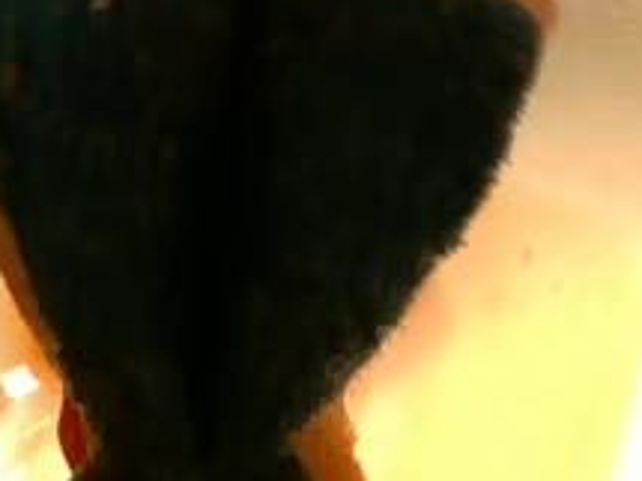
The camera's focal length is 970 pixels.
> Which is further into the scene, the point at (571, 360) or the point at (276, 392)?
the point at (571, 360)
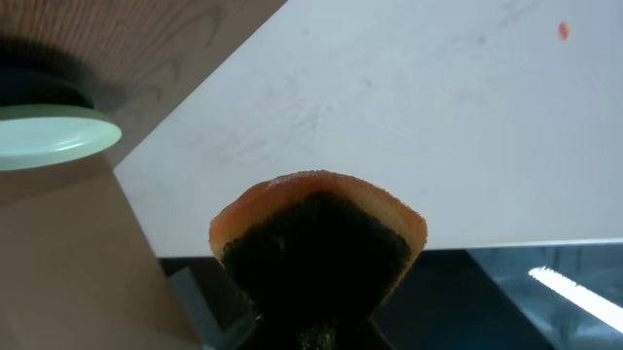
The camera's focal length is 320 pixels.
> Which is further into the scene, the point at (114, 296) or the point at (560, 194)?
the point at (114, 296)
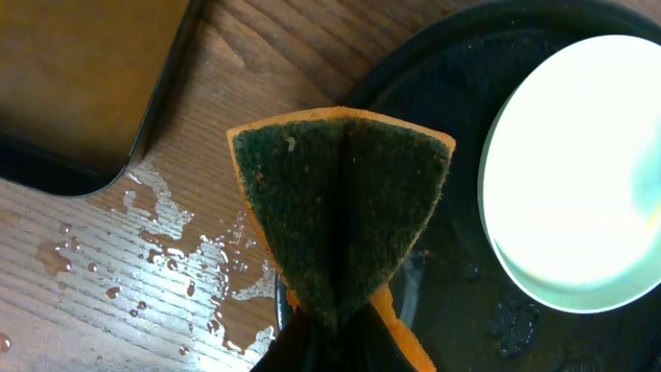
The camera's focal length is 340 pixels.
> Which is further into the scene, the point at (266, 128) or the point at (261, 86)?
the point at (261, 86)
